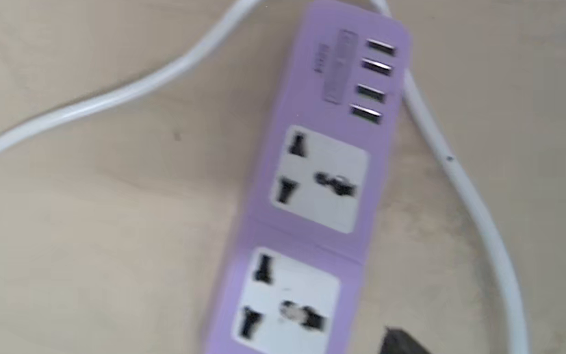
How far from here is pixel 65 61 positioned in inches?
8.46

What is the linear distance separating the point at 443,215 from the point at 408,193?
0.017m

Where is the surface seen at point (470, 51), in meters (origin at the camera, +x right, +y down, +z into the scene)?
(0.093, -0.063, 0.271)

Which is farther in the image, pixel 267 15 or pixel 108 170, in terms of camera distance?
pixel 267 15

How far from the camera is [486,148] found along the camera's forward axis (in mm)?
263

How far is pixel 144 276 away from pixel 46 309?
4.6 centimetres

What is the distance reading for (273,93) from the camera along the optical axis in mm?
240

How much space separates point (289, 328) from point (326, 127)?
77 mm

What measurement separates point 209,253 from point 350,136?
7.9 cm

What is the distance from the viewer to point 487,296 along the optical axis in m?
0.247

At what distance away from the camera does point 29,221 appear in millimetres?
198

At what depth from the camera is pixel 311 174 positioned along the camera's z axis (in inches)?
8.05

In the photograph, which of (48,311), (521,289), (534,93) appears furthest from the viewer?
(534,93)

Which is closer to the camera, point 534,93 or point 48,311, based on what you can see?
point 48,311

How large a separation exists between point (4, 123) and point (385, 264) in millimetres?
191

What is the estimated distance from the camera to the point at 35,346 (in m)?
0.191

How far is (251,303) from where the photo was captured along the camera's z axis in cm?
18.9

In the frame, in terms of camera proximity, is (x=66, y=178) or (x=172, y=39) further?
(x=172, y=39)

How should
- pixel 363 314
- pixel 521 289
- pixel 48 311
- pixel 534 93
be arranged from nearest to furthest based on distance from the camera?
pixel 48 311, pixel 363 314, pixel 521 289, pixel 534 93

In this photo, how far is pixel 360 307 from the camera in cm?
23.2

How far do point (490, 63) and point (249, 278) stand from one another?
6.73 inches

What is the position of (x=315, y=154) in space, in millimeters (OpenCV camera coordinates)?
(11, -10, 207)

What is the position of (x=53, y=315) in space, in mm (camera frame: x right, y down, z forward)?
(-101, 58, 195)
